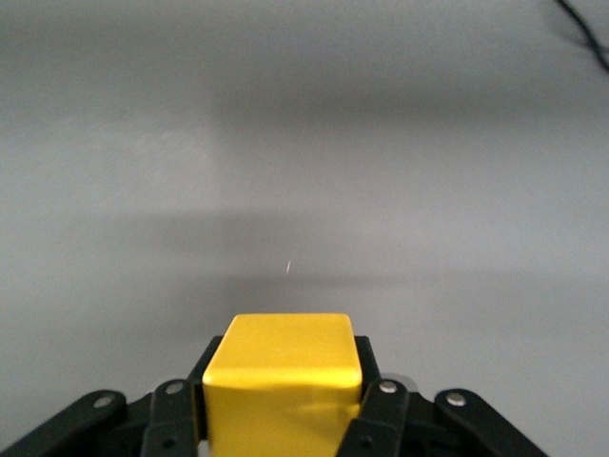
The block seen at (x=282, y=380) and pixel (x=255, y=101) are 25 centimeters apart.
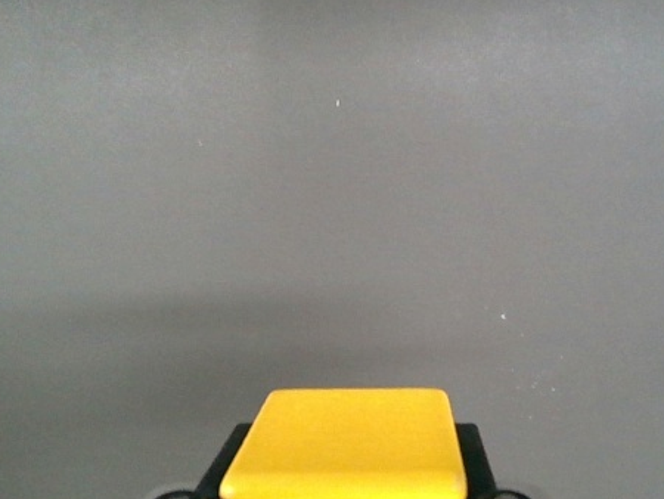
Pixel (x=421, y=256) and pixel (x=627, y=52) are 24 centimeters apart.
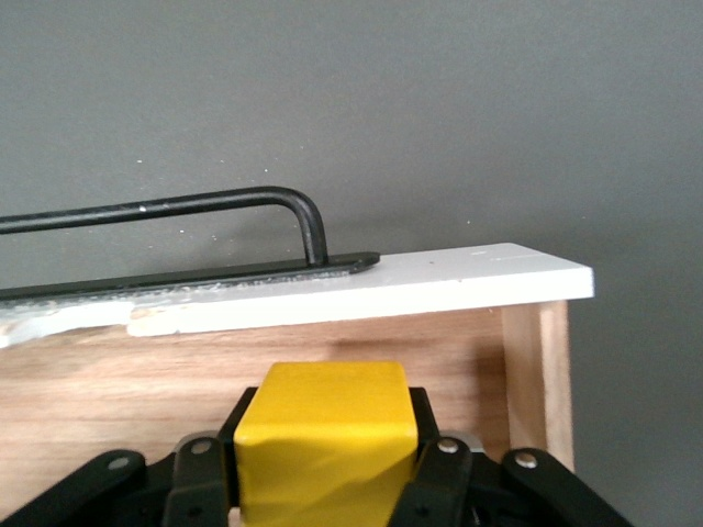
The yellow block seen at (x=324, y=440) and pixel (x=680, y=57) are 33 centimeters apart.
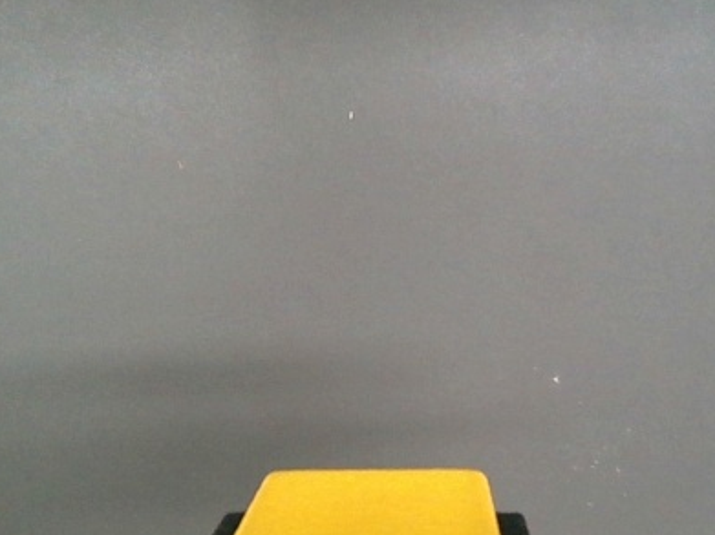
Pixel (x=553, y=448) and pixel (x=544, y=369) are 6 centimeters apart.
